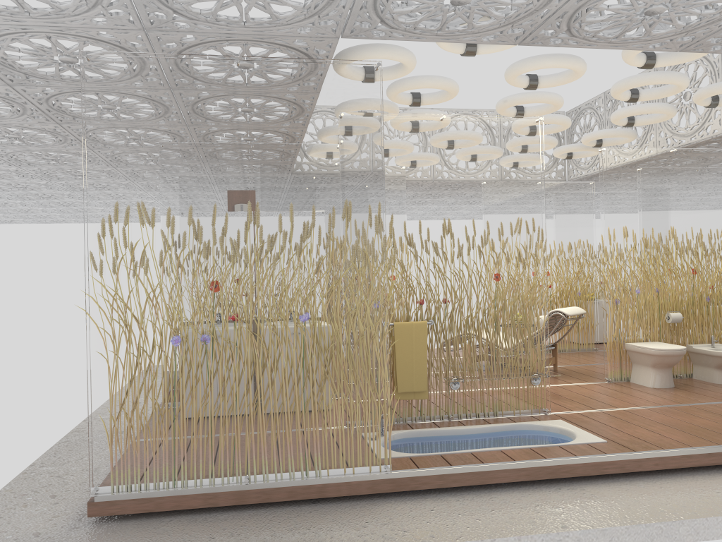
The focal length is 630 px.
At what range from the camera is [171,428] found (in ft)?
12.2

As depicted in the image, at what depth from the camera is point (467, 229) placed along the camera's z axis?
5.35 meters

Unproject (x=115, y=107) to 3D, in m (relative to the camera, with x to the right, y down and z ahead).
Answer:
(-1.44, -0.96, 3.68)

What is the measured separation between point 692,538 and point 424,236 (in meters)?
2.84

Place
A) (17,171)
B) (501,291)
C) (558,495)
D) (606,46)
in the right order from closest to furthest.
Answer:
(558,495) → (606,46) → (501,291) → (17,171)

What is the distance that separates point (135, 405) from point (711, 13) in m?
4.18

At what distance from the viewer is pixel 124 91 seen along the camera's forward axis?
145 inches

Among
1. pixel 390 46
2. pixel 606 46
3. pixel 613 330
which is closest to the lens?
pixel 606 46

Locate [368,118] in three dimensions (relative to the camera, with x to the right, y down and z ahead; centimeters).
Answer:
(5, -96, 394)

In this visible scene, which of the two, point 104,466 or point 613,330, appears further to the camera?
point 613,330

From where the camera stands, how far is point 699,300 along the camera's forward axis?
7.11 m

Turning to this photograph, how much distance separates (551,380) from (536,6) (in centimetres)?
463

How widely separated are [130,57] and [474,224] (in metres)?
3.00

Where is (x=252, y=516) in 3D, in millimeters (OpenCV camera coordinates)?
(-650, 1463, 3733)

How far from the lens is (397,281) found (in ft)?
17.2

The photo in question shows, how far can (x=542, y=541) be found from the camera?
3388 mm

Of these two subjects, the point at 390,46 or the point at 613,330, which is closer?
the point at 390,46

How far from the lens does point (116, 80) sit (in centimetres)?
369

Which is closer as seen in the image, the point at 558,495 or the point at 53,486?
the point at 558,495

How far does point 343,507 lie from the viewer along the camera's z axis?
385 cm

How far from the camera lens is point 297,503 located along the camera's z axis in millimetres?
3926

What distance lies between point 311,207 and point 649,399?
13.3ft

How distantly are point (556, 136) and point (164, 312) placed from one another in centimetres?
894
